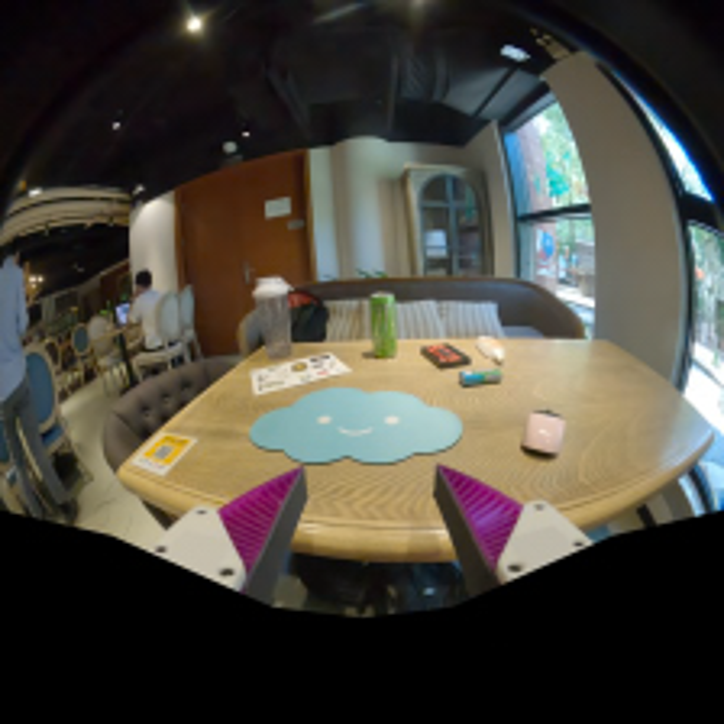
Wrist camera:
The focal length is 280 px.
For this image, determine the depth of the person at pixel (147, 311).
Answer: The z-distance from the camera to the person at pixel (147, 311) is 77.8 in.
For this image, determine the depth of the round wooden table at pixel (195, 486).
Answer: The z-distance from the camera to the round wooden table at pixel (195, 486) is 11.7 in.
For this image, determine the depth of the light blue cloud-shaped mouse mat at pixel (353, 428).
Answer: The z-distance from the camera to the light blue cloud-shaped mouse mat at pixel (353, 428) is 16.3 in.
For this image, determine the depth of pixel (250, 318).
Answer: The z-distance from the camera to pixel (250, 318) is 59.8 in.
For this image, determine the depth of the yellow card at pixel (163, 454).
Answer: The z-distance from the camera to the yellow card at pixel (163, 454) is 14.0 in.
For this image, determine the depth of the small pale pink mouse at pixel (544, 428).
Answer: The z-distance from the camera to the small pale pink mouse at pixel (544, 428) is 12.1 in.
